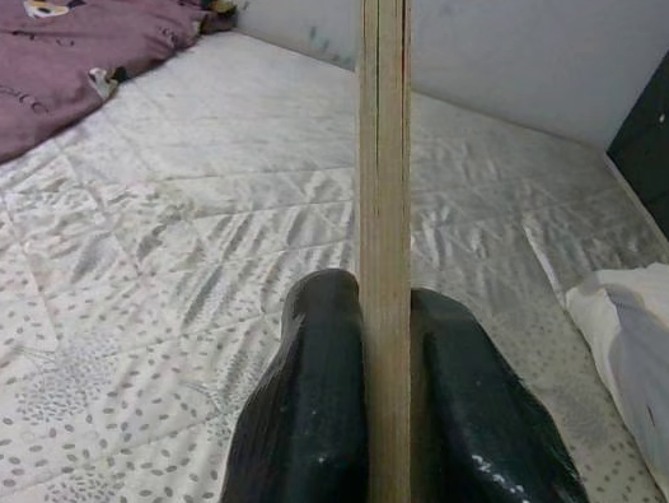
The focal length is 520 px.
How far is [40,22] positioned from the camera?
1010 millimetres

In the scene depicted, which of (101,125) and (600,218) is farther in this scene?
(600,218)

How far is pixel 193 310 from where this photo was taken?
56.4 cm

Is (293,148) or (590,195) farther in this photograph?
(590,195)

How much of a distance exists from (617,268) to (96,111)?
3.046 feet

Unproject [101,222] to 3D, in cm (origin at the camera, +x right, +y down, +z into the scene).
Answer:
(-28.7, -3.6, 64.3)

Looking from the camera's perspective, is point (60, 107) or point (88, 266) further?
point (60, 107)

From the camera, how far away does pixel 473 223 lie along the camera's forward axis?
897 millimetres

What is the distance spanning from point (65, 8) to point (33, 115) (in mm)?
457

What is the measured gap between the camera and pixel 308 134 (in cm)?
100.4

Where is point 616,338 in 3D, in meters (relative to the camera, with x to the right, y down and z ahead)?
(0.345, 0.106, 0.624)

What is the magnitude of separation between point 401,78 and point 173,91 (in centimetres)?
100.3

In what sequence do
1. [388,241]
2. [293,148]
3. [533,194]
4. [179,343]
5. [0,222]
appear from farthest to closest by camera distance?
[533,194] → [293,148] → [0,222] → [179,343] → [388,241]

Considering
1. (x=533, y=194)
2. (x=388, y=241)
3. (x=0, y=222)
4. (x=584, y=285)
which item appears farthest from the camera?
(x=533, y=194)

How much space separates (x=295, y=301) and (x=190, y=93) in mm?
1008

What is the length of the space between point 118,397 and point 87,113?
558 mm

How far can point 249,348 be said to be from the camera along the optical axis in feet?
1.774

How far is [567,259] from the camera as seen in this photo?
887 mm

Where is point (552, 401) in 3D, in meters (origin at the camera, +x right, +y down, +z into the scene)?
(0.258, 0.178, 0.603)

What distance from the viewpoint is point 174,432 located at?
445 mm

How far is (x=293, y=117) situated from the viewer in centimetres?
104.4

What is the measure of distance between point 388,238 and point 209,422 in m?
0.427

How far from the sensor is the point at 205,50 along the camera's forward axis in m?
1.219
